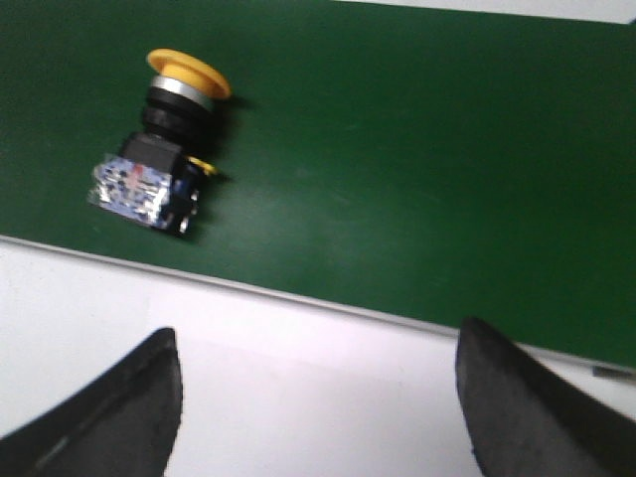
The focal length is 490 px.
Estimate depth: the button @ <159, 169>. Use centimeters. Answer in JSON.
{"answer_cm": 21.5}

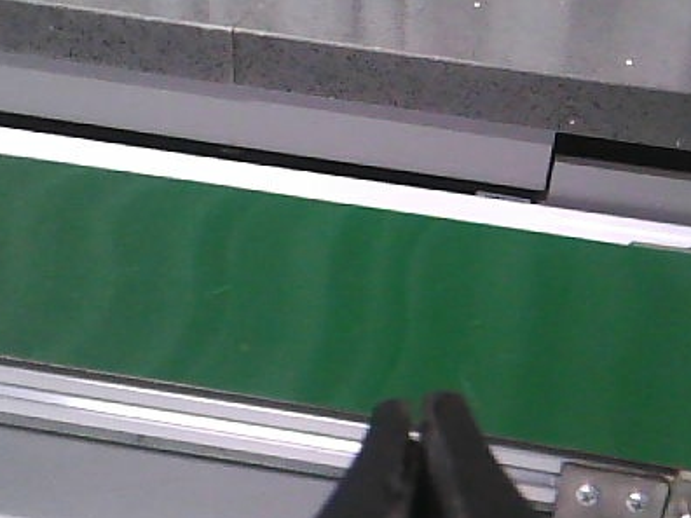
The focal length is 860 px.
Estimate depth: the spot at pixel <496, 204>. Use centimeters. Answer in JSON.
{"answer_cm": 58.2}

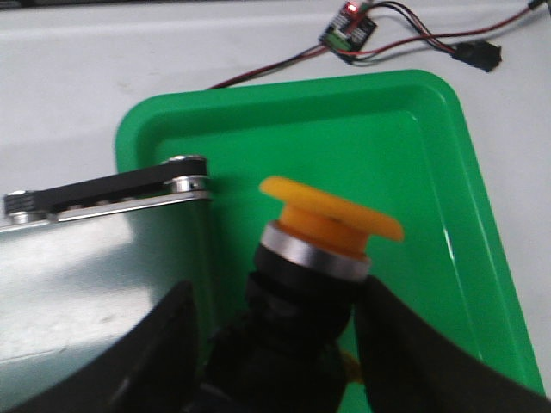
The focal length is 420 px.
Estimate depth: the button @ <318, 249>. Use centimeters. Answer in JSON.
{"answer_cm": 9.8}

